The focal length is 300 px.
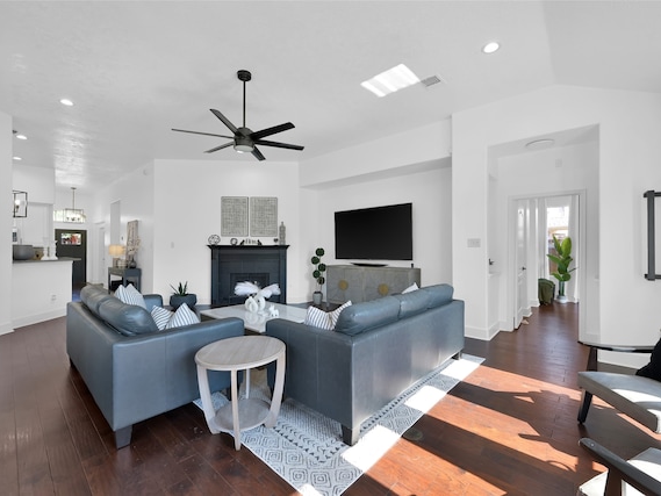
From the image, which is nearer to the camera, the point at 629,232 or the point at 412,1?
the point at 412,1

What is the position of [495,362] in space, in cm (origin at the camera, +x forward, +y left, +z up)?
(326, -178, -124)

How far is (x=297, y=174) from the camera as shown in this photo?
656 cm

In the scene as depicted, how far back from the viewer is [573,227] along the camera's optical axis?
6907mm

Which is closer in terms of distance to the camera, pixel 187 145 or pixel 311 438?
pixel 311 438

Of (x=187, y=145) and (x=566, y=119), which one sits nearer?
(x=566, y=119)

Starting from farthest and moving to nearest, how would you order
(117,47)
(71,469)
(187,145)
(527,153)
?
(187,145) → (527,153) → (117,47) → (71,469)

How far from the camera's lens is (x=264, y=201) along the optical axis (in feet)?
21.3

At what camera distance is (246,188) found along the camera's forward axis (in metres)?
6.46

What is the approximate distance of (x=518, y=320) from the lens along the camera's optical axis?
4805mm

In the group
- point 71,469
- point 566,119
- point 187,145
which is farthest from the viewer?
point 187,145

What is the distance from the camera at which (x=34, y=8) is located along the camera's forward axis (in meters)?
2.38

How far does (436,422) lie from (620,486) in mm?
1272

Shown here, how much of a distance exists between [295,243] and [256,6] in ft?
15.1

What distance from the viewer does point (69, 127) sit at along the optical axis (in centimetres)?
468

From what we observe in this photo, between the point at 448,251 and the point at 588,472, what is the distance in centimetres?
364

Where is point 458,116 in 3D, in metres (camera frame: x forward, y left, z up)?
(4.15, -1.75, 1.80)

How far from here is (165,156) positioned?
6107 millimetres

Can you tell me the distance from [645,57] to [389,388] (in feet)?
11.5

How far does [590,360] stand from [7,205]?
7.05 metres

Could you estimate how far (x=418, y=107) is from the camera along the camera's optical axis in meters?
4.05

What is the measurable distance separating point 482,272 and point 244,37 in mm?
3763

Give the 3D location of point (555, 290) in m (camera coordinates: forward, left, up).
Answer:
(7.11, -5.29, -1.01)
